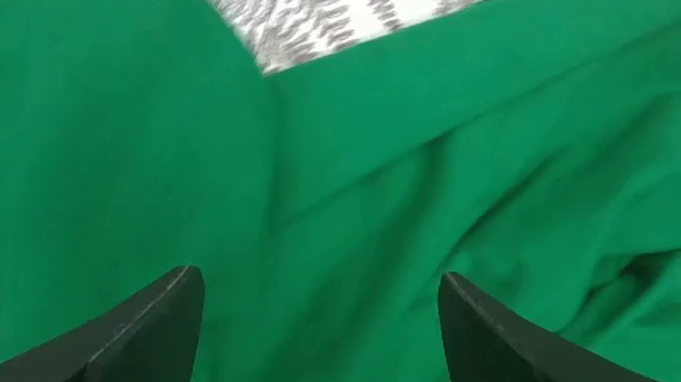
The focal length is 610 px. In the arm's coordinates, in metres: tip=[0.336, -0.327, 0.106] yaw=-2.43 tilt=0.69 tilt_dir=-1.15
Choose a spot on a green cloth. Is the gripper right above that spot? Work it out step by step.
Green cloth: at (552, 142)
Spot straight below the gripper: (270, 214)
Offset right in the picture ≈ 0.112 m
Offset up in the picture ≈ 0.024 m
Picture right, in the arm's axes = (cos(yaw), sin(yaw)) = (cos(-2.43), sin(-2.43)) = (-0.757, -0.653)
Picture up, in the arm's axes = (-sin(yaw), cos(yaw)) = (0.653, -0.757)
Move = offset right · picture right + offset up · picture up = 0.112 · (-0.757, -0.653) + 0.024 · (0.653, -0.757) = (-0.069, -0.091) m
Target = tip + move = (0.336, -0.327) + (-0.069, -0.091) = (0.267, -0.418) m
Distance to move = √((-0.069)² + (-0.091)²) = 0.114 m
Lined up (within 0.02 m)? 0.114 ≥ 0.02, so no
